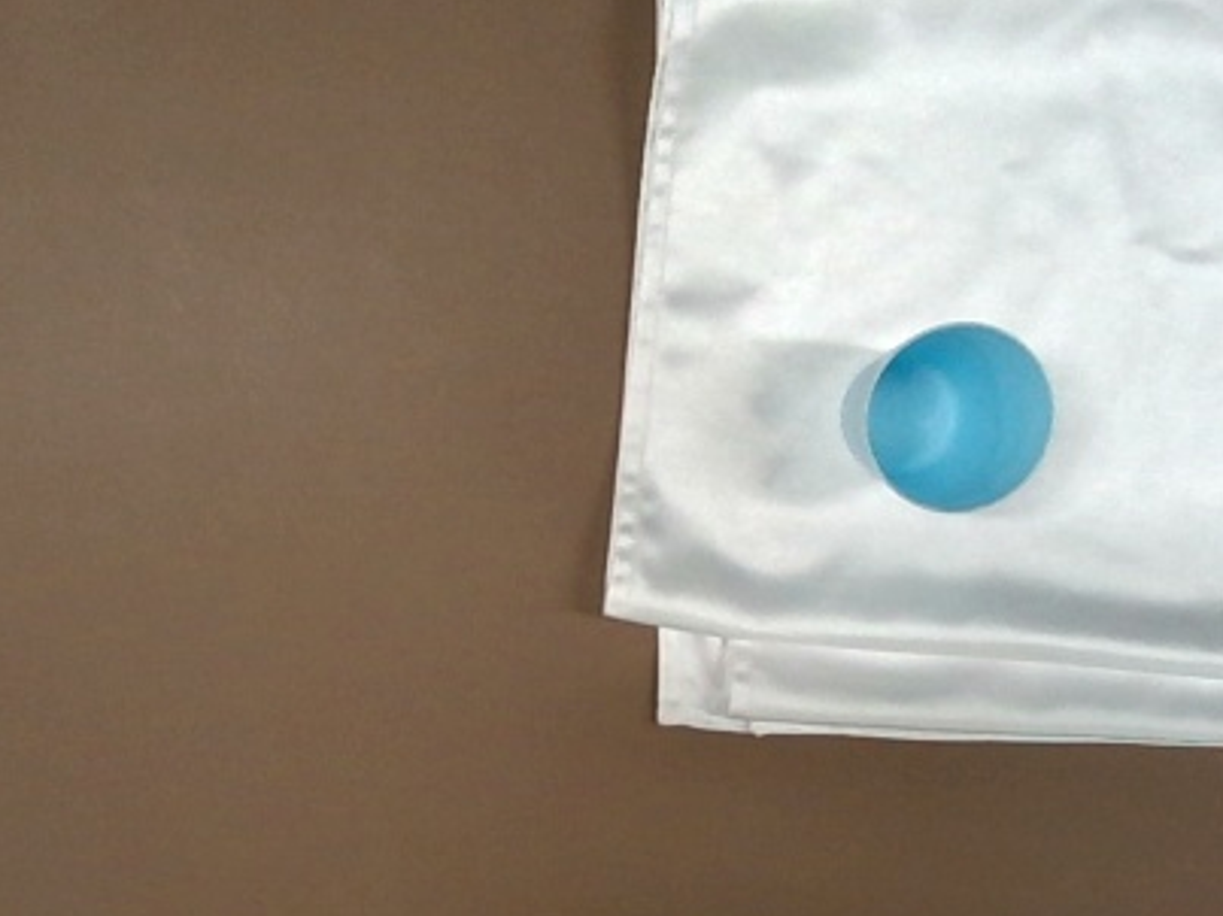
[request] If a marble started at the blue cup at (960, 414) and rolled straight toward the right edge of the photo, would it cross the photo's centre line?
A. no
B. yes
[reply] A.
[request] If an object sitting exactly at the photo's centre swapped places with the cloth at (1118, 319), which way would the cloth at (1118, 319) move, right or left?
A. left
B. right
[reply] A.
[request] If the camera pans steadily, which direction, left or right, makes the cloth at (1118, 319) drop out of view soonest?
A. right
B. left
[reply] B.
